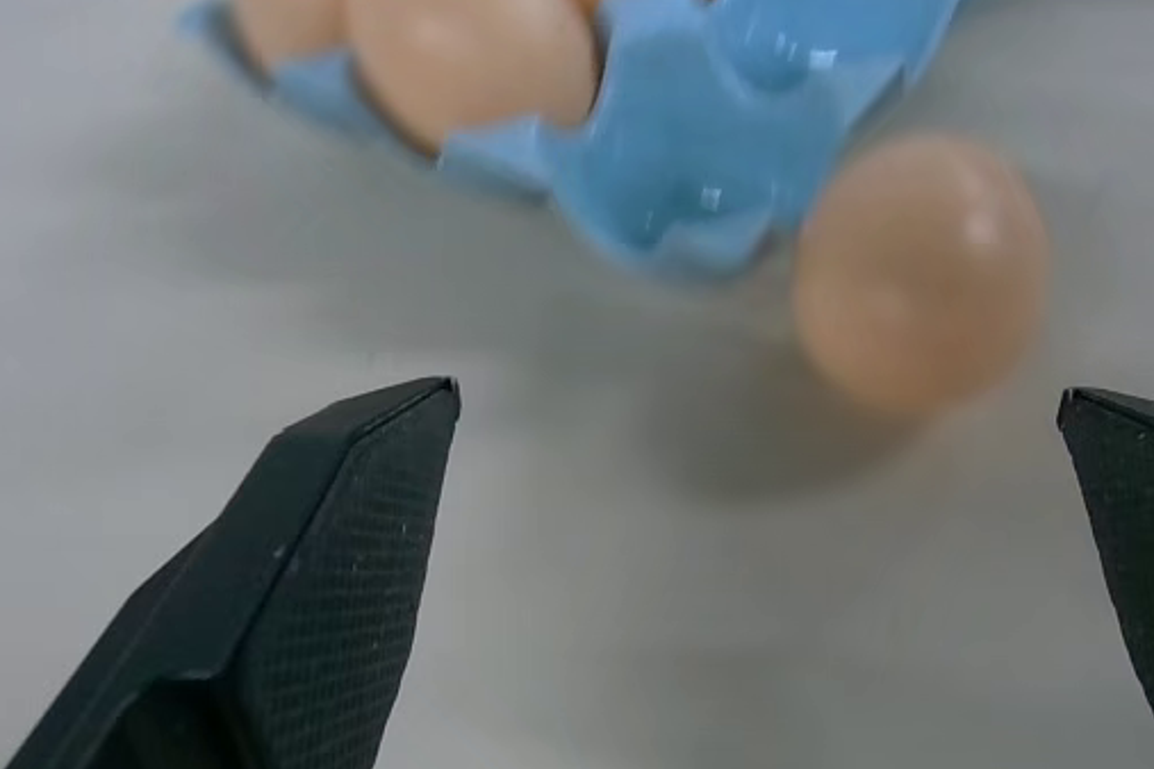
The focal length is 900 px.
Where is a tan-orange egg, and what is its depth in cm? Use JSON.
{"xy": [922, 244], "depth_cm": 13.0}
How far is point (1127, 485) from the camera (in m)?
0.090
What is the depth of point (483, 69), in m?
0.166
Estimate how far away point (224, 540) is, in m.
0.064
